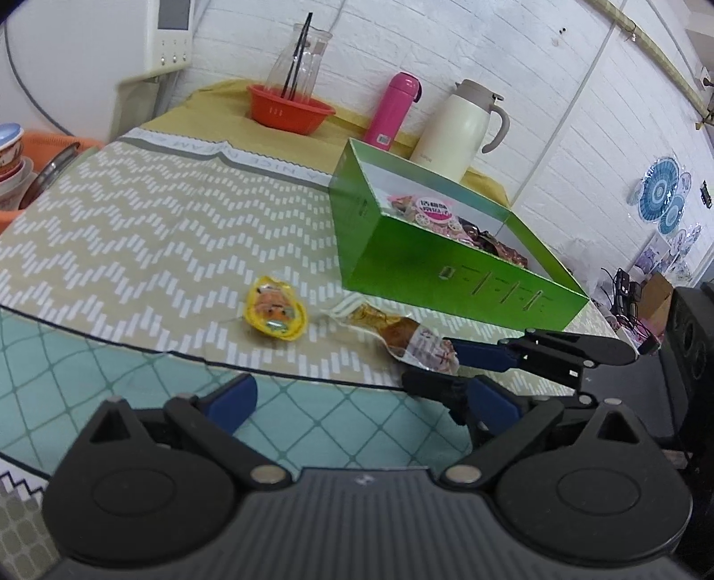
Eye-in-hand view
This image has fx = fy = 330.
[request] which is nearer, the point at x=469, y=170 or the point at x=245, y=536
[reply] The point at x=245, y=536.
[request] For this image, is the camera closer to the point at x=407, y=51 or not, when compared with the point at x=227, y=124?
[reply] No.
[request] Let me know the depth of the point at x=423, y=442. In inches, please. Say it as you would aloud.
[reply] Seven inches.
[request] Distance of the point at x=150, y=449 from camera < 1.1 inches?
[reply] No.
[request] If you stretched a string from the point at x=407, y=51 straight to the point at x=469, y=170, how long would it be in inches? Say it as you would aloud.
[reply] Fourteen inches.
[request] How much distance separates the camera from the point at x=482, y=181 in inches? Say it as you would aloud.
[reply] Thirty-three inches.
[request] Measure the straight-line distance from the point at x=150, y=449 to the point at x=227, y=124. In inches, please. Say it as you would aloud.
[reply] Twenty-one inches.
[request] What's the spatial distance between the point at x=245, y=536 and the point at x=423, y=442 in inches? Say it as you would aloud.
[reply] Six inches.
